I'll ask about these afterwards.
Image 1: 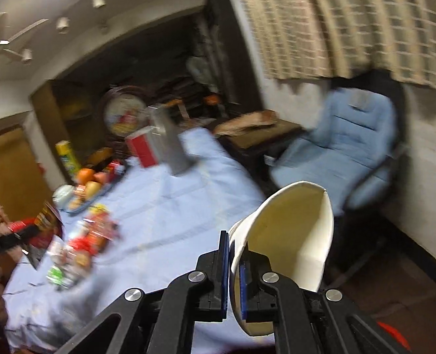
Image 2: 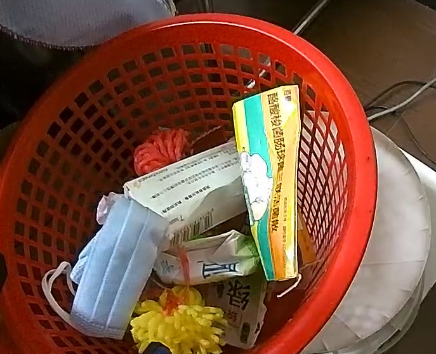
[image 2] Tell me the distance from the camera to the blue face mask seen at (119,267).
It's 0.187 m away.
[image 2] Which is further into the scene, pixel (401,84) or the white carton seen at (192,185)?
That would be pixel (401,84).
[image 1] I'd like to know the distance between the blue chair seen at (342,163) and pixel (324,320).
0.926 m
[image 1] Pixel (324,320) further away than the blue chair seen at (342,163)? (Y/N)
N
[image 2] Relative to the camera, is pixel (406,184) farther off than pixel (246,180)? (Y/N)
Y
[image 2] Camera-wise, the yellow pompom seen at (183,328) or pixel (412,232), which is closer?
The yellow pompom seen at (183,328) is closer to the camera.
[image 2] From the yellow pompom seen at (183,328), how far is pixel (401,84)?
Looks like 0.775 m.
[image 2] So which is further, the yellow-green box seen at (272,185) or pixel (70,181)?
I'd go with pixel (70,181).
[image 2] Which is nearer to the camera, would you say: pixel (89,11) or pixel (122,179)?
Pixel (89,11) is closer.
